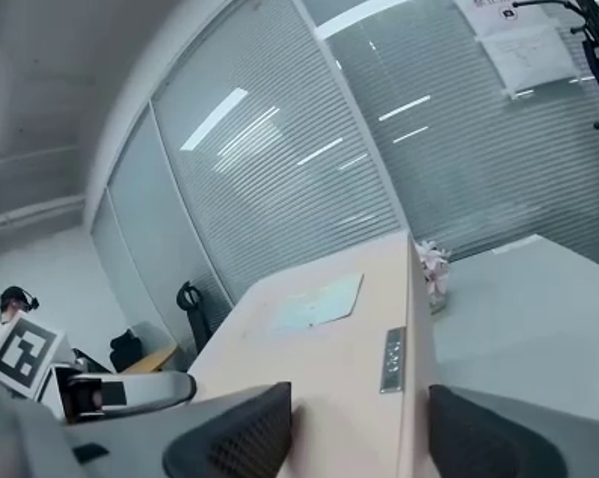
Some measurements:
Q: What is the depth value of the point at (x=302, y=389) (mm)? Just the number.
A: 103
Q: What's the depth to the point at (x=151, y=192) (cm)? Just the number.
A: 157.1
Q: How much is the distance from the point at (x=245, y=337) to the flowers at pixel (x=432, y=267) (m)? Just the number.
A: 0.380
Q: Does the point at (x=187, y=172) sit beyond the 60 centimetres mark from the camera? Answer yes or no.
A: Yes
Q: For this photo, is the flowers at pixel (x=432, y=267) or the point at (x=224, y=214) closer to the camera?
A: flowers at pixel (x=432, y=267)
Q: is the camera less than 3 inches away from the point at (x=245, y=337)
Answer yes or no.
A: No
